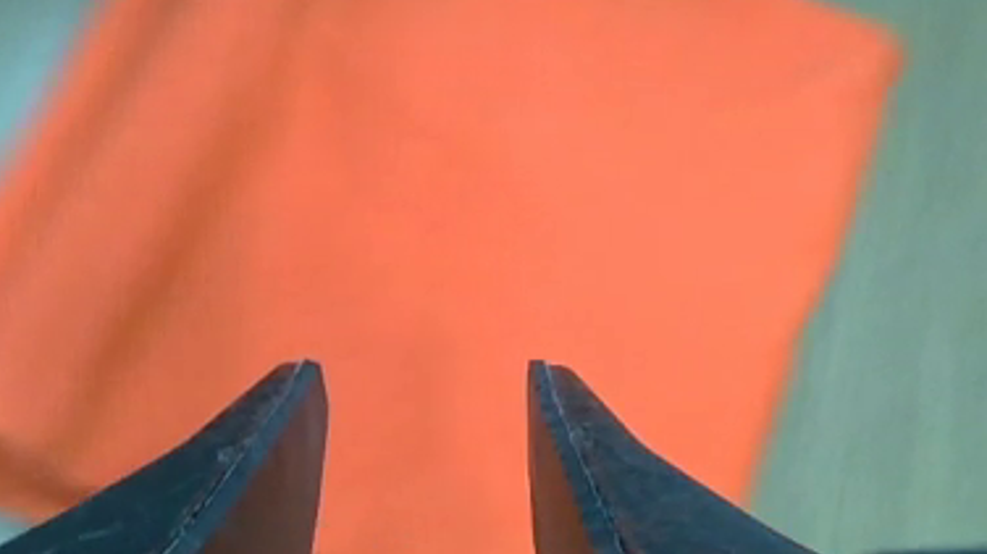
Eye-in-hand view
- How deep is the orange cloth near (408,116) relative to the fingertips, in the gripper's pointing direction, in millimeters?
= 137
